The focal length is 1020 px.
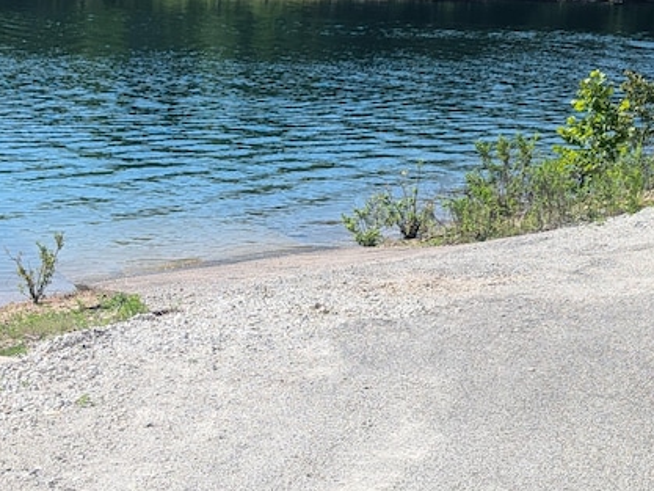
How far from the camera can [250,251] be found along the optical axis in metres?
18.0

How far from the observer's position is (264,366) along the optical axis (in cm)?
917

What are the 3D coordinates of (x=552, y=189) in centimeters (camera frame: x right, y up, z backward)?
(393, 98, -1806)

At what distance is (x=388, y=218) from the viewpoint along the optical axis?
1856cm

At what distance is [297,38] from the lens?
6337cm

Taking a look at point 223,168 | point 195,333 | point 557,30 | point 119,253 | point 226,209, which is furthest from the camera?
point 557,30

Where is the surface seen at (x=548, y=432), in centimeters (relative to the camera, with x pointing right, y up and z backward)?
(164, -139, -766)

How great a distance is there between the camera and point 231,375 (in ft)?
29.5

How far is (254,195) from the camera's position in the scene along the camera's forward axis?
23.0 meters

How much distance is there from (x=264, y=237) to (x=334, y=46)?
42384 millimetres

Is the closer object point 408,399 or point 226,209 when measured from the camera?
point 408,399

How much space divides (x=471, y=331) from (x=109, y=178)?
15.9 meters

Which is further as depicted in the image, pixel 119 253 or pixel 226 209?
pixel 226 209

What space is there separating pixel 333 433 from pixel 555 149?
13.0m

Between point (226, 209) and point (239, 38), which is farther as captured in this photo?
point (239, 38)

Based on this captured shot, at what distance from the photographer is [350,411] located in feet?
26.3

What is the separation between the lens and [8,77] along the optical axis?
41725 mm

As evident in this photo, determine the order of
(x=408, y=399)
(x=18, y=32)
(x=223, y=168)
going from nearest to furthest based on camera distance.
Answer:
(x=408, y=399), (x=223, y=168), (x=18, y=32)

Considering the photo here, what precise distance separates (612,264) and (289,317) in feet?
13.8

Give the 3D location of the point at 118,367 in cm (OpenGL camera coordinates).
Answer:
(-193, -113, -931)

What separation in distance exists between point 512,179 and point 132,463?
1313 centimetres

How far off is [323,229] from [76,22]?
5340cm

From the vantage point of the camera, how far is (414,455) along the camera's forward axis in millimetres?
7224
